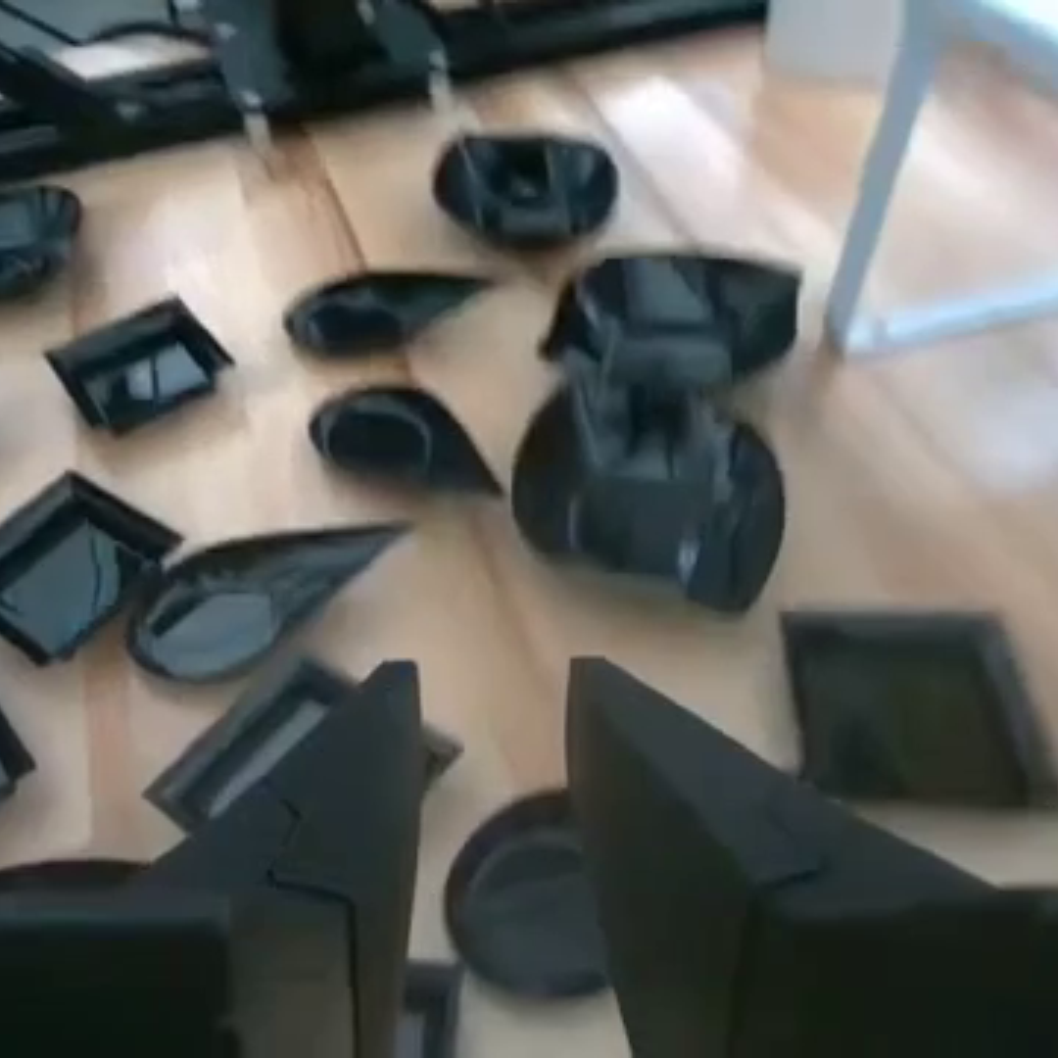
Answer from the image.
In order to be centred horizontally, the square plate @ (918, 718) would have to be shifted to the left.
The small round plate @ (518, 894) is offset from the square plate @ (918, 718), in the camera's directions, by 4 inches to the left, 2 inches down and 1 inch back.
